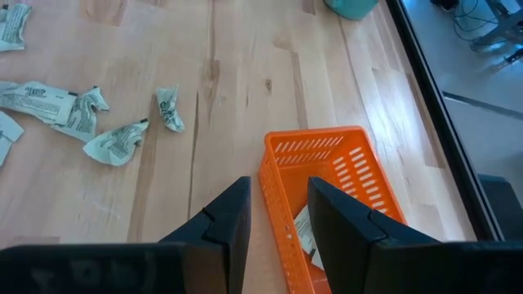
Pushing the pale green packet at (x=15, y=12) from its left side in the image, would it travel toward the edge or the middle of the photo? -> the middle
If the image gets a direction arrow showing which way the pale green packet at (x=15, y=12) must move to reach the gripper, does it point left or right? -> right
